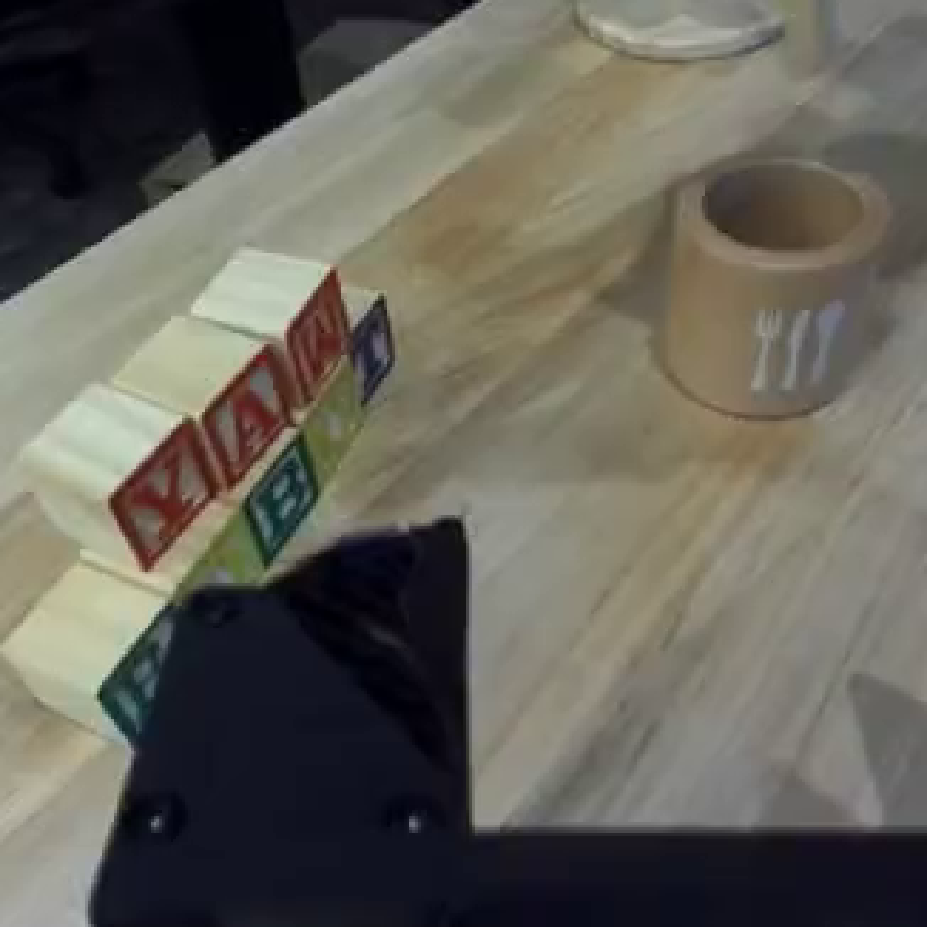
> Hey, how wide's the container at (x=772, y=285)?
approx. 6 centimeters
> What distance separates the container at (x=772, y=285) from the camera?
approx. 28 centimeters
